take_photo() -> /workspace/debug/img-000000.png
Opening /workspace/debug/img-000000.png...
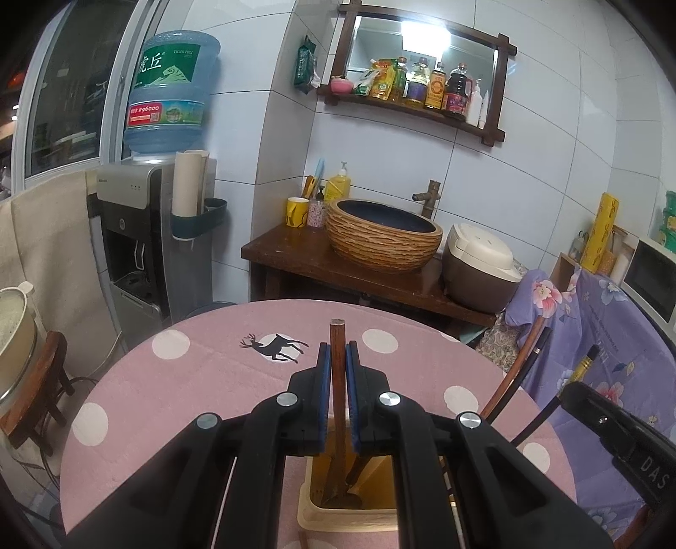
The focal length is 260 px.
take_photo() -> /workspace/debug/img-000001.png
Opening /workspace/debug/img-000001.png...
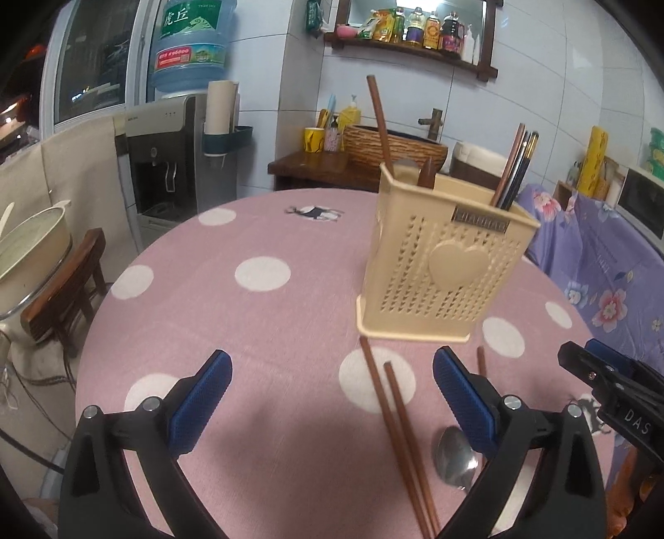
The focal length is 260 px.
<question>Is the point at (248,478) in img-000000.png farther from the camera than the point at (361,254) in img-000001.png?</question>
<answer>no</answer>
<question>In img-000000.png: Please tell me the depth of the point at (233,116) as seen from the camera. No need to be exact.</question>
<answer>approx. 625 millimeters</answer>
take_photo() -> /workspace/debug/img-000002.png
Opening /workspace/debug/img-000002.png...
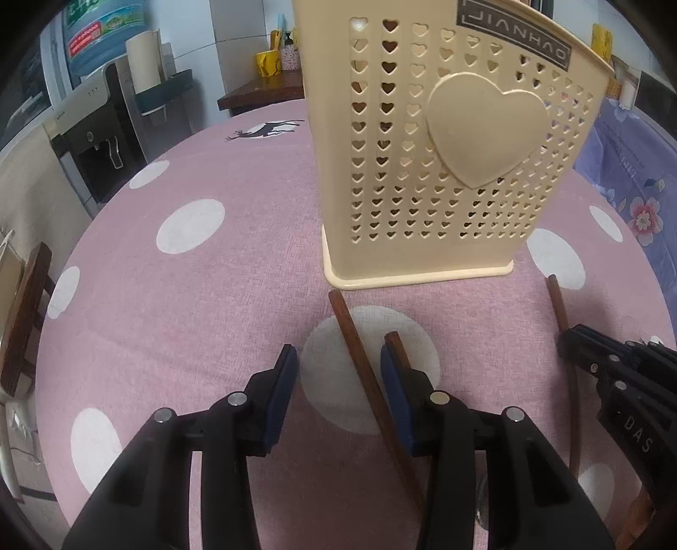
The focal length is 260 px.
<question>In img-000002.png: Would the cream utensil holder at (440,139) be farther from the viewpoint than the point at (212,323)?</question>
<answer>no</answer>
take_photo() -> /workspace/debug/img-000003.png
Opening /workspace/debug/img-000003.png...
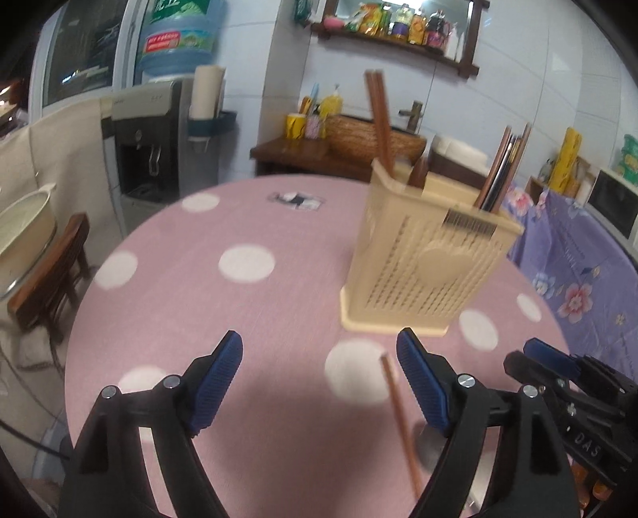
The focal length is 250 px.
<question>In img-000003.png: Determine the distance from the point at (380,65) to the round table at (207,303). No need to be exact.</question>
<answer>approx. 1171 millimeters</answer>
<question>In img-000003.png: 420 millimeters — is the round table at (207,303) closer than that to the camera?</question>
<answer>yes</answer>
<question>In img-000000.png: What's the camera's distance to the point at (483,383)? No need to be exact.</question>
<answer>approx. 413 millimeters</answer>
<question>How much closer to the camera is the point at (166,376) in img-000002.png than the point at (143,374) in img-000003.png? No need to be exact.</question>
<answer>40 millimeters</answer>
